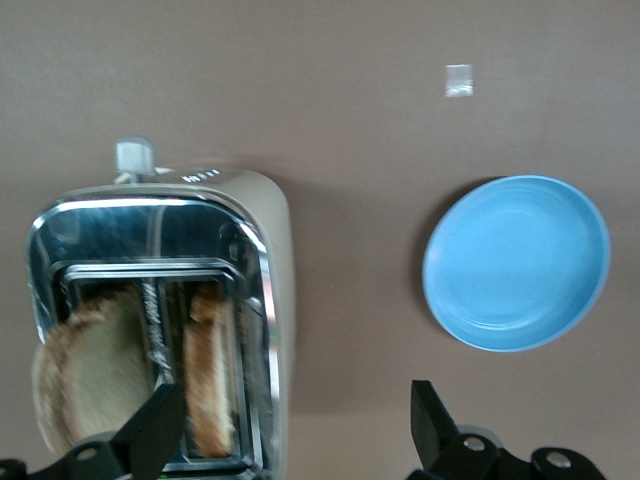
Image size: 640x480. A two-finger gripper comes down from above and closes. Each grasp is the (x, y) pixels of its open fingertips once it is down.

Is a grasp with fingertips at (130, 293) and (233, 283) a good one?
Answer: No

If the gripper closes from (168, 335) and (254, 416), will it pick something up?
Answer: No

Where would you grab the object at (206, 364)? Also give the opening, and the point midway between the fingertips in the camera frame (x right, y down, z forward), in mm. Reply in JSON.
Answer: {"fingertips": [[181, 377], [249, 373]], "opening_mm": 43, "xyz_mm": [-69, 84, 248]}

